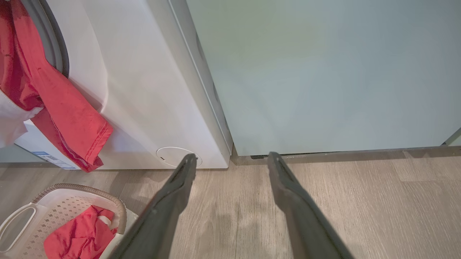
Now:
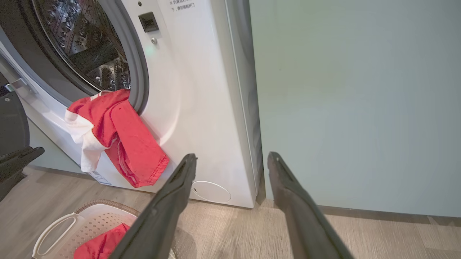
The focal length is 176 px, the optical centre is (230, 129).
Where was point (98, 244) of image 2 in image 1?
[68, 230]
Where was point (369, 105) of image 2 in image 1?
[335, 16]
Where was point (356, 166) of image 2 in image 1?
[327, 104]
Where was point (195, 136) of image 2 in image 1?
[136, 94]
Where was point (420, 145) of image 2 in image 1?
[397, 66]
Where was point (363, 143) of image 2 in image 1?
[332, 72]
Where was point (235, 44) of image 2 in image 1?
out of view
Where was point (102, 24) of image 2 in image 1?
out of view
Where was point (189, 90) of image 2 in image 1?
[103, 27]
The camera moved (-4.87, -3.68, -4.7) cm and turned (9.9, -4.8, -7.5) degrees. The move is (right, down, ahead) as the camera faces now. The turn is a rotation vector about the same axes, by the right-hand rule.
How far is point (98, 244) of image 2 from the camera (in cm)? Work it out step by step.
Match in image 1: (68, 230)
Lens distortion: too large to triangulate
Estimated depth ≈ 43.8 cm
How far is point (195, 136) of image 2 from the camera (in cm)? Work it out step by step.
Match in image 1: (136, 94)
Lens distortion: small
With the camera's turn undone = (136, 94) rotated by (-9.9, 4.8, 7.5) degrees = (159, 115)
Disparity in x = 159 − 195 = -36 px
Pixels from centre = 159 − 230 = -71 px
Depth = (focal length × move right − pixels from centre × move ahead) / disparity = (176 × (-4.87) − (-71) × (-4.7)) / (-36) = (-857.12 − 333.7) / (-36) = -1190.82 / (-36) = 33.1 cm
